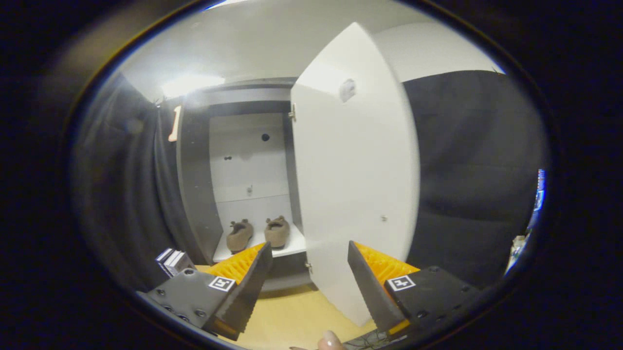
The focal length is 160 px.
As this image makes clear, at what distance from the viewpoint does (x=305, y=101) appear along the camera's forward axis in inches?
14.25

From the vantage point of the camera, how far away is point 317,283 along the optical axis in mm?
466

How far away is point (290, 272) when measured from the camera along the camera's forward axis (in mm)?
592

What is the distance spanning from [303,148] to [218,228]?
1.731ft

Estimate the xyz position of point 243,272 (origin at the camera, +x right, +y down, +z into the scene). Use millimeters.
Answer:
(-50, 72, 84)

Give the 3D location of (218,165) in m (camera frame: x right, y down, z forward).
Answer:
(-0.431, -0.083, 0.615)

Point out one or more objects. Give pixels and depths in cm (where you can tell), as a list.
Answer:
- white cabinet door (356, 169): 23.7 cm
- wooden floor (292, 316)
- open shoe cabinet (194, 175): 40.7 cm
- bottom shelf (292, 251): 46.5 cm
- small knob (384, 218): 19.3 cm

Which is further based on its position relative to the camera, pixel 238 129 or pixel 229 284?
pixel 238 129

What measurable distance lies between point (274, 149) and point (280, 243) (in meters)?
0.47

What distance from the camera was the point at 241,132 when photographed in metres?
0.64

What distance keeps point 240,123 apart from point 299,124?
1.298 ft

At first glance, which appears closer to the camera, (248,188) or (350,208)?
(350,208)

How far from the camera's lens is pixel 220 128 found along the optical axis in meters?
0.60

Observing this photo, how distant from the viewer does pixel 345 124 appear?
24.1 centimetres

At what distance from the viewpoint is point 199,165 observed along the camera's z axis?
454mm

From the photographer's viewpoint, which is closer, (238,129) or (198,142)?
(198,142)

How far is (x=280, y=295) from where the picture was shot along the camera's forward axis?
0.53m

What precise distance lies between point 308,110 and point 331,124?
116 millimetres
